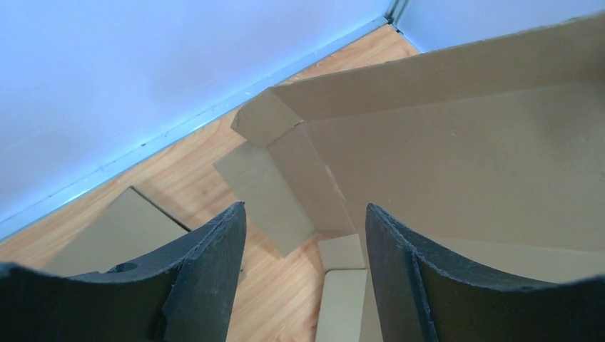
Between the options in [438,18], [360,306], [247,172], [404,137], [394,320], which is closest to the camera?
[394,320]

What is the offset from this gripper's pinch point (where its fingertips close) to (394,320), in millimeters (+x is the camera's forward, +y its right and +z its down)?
(-49, 30, 31)

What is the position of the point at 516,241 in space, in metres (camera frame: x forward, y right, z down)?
(0.308, 0.211, 0.068)

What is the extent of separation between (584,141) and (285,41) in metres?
0.467

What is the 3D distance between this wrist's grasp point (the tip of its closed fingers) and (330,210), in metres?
0.267

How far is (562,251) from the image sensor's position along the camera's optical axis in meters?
0.290

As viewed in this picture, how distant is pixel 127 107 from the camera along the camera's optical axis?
423 mm

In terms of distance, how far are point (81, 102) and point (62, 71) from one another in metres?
0.052

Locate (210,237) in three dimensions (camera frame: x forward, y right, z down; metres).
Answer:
(0.098, -0.031, 0.020)

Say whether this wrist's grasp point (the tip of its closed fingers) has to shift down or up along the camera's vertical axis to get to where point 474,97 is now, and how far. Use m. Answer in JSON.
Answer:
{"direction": "up", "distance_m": 0.073}

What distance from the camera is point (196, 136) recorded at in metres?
0.508

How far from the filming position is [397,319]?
97mm

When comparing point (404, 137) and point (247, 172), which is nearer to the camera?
point (404, 137)

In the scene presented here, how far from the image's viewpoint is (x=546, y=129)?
217 mm

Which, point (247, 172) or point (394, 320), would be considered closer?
point (394, 320)

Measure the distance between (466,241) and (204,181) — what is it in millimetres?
370

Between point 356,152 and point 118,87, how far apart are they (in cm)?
31.1

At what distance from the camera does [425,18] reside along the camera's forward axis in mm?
699

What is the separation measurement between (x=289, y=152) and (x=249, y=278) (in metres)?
0.199

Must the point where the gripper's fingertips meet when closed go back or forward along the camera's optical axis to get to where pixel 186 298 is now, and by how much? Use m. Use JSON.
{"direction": "back", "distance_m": 0.072}

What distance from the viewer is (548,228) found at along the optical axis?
28.0cm

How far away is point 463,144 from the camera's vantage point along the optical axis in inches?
10.09

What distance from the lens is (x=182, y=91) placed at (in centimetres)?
47.3

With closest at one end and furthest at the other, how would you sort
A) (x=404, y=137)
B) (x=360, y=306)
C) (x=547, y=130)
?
(x=547, y=130) → (x=404, y=137) → (x=360, y=306)

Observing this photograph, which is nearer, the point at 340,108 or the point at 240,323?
the point at 340,108

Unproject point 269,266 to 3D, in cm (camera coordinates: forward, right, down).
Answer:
(44.6, -5.6, 13.3)

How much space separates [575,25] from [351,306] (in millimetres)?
400
